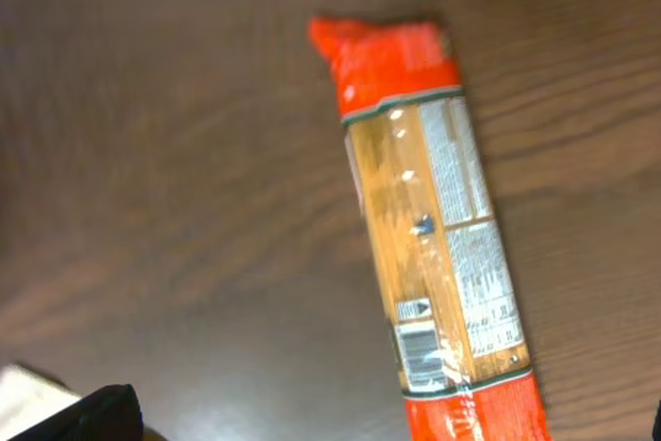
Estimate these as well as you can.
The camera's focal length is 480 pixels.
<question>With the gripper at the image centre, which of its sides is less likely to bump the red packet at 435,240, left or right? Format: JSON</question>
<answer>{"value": "left"}</answer>
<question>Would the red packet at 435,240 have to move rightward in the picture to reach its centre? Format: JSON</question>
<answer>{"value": "no"}</answer>
